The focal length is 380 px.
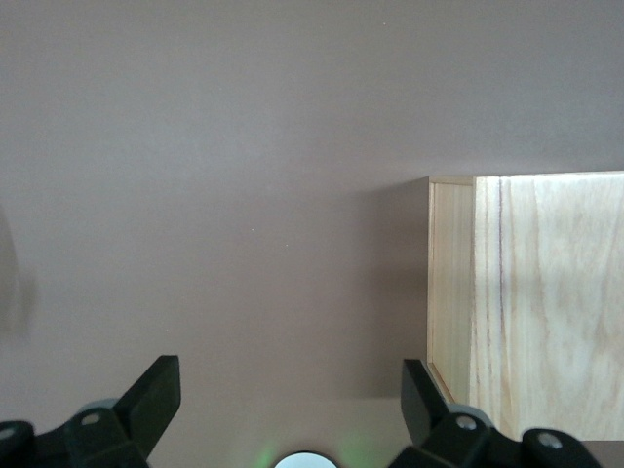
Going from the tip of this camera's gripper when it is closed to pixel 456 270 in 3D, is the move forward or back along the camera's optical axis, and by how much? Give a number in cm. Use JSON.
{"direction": "forward", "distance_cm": 35.3}

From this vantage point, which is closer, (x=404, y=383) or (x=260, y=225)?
(x=404, y=383)

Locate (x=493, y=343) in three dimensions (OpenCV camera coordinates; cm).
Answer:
(22.1, 13.0, 46.4)

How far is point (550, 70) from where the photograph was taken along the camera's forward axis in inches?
24.05

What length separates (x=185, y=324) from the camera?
0.70 meters

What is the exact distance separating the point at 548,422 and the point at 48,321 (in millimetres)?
836

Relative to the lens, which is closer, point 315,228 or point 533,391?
point 533,391

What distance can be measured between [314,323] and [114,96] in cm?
52.5

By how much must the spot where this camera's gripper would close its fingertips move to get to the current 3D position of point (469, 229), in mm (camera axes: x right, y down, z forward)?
(199, -73, 297)

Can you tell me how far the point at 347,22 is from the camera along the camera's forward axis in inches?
23.97

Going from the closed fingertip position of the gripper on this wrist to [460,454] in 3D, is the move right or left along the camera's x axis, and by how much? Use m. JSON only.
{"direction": "right", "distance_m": 0.047}

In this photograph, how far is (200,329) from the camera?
0.70 meters

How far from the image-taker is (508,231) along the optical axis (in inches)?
17.39

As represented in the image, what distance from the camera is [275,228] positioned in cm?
66.5

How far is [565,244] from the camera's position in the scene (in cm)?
44.3

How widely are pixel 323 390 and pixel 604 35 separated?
765 millimetres

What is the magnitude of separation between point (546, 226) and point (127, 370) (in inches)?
29.01

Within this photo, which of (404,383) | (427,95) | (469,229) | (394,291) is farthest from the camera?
(394,291)

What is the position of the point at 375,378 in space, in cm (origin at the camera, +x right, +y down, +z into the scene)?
(11.3, 26.2, 70.2)

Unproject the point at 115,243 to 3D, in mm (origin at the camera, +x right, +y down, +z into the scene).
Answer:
(-360, 9, 677)

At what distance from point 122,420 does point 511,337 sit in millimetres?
464

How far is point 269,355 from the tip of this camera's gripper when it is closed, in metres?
0.56

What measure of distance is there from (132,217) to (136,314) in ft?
0.59

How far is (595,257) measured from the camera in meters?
0.45

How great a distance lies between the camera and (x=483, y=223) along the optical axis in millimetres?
441

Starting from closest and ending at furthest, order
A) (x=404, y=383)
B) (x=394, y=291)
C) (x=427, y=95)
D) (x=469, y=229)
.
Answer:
(x=404, y=383)
(x=469, y=229)
(x=427, y=95)
(x=394, y=291)

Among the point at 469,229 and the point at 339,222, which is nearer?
the point at 469,229
